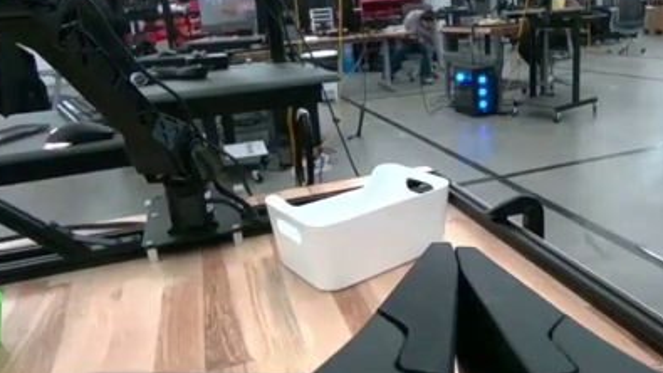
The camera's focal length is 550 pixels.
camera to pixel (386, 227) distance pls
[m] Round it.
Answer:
0.60
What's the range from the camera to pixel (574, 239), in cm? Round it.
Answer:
250
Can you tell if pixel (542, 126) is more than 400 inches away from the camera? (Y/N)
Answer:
N.
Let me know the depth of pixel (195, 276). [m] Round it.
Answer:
0.68
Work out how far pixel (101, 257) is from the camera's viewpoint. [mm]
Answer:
738
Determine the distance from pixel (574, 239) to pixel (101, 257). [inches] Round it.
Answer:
90
